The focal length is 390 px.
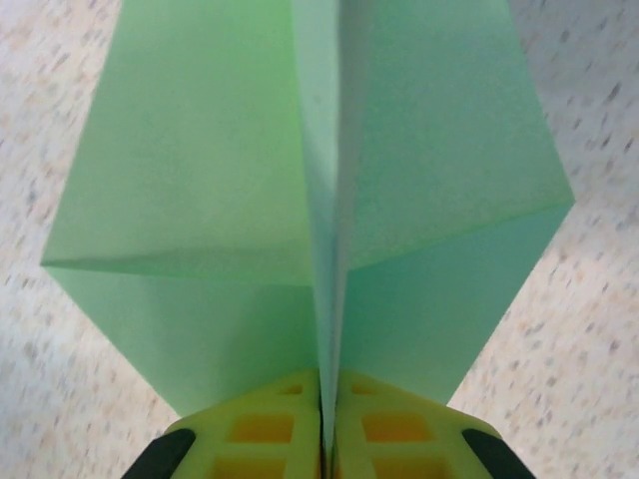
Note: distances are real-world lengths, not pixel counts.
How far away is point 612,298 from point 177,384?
0.447ft

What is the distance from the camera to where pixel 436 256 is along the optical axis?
0.07 m

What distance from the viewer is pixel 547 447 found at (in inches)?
5.57

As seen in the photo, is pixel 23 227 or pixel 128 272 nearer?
pixel 128 272

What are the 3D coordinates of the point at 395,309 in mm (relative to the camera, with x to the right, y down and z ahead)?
(15, 13, 78)

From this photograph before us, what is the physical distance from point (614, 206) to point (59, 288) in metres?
0.22

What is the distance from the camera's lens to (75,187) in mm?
77

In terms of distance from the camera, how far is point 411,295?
7.7 centimetres

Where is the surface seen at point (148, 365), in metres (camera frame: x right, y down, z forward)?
(-0.038, 0.027, 0.085)

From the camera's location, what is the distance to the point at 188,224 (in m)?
0.07

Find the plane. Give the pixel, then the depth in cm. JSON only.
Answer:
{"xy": [199, 201], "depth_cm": 7.5}

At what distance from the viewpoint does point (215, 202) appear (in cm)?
7.5

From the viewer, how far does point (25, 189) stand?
16.5 centimetres

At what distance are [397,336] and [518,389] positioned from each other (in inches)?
3.37

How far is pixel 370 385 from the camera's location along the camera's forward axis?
0.257 feet

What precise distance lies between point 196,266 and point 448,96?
0.06m

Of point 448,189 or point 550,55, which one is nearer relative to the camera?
point 448,189

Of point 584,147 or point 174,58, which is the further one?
point 584,147
